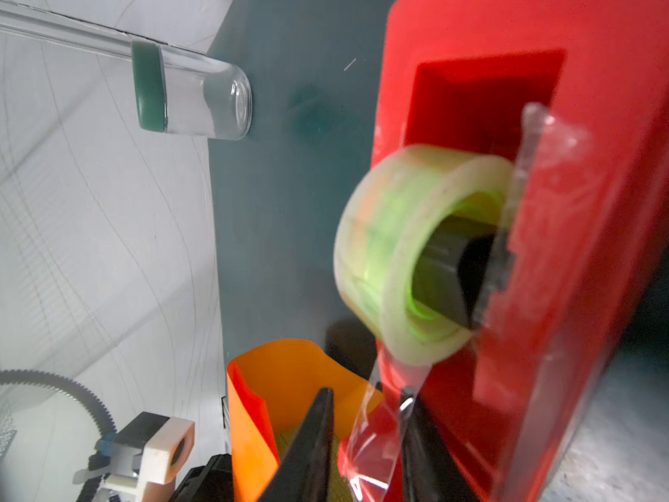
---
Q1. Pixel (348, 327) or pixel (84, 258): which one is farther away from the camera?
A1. Pixel (84, 258) sits farther back.

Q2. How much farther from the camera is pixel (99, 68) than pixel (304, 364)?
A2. Around 322mm deeper.

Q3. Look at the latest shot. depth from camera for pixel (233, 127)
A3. Approximately 364mm.

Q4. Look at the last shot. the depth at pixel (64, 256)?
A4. It's 563mm away.

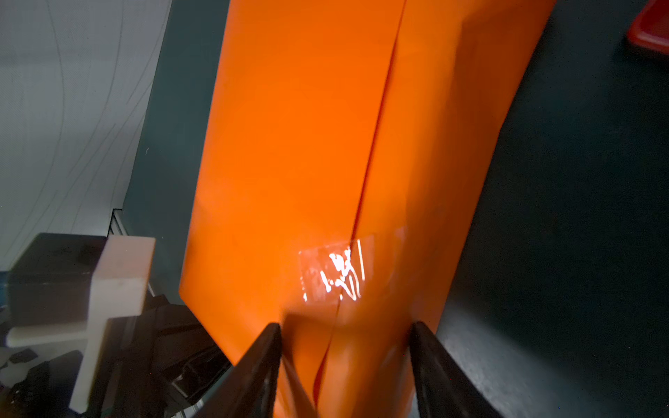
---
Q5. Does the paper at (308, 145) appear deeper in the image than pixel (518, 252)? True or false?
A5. false

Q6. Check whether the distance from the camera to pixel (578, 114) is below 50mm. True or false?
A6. false

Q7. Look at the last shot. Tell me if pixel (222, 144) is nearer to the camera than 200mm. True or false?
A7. true

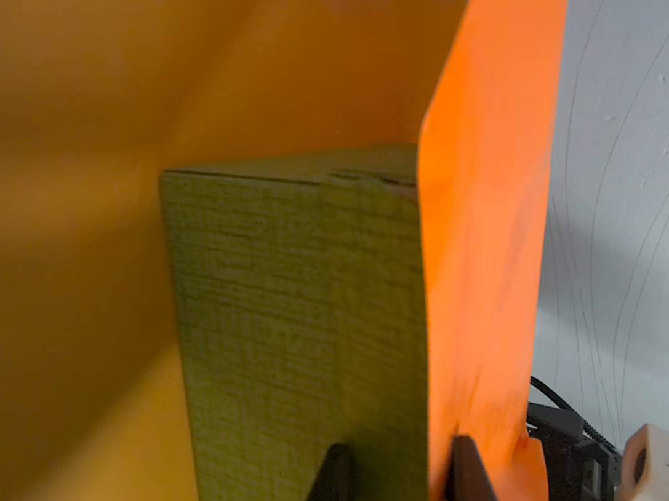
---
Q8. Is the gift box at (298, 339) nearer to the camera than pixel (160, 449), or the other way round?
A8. the gift box at (298, 339)

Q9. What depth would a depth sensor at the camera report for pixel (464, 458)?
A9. Estimated at 73mm.

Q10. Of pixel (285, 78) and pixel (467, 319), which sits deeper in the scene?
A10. pixel (285, 78)

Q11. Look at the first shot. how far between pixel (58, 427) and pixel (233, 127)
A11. I'd say 625mm.

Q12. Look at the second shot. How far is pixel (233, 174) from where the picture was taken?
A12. Somewhere near 115mm.

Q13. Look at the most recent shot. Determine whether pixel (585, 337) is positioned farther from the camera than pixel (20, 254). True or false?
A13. true

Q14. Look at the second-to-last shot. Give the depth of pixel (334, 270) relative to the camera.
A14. The depth is 78mm.

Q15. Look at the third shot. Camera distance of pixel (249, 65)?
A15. Somewhere near 114mm.

